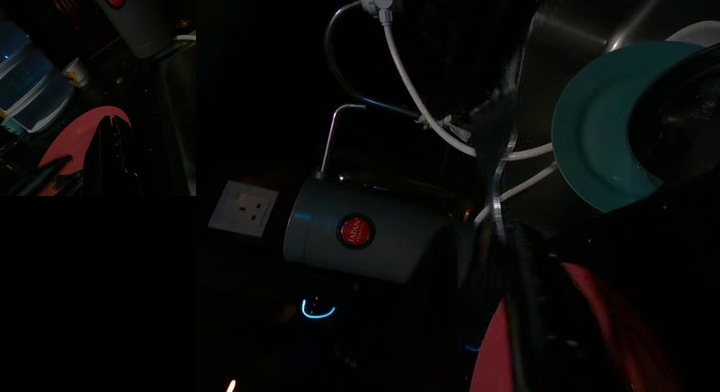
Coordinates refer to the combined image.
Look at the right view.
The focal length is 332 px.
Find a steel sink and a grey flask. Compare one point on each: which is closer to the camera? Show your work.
Steel sink: pixel (580, 50), depth ≈ 54.0 cm
Grey flask: pixel (365, 237), depth ≈ 43.5 cm
Depths: 43.5 < 54.0
Closer: grey flask
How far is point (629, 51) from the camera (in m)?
0.32
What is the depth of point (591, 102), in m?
0.36
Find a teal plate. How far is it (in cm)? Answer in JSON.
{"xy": [592, 139], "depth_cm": 36.3}
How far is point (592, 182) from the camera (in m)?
0.35
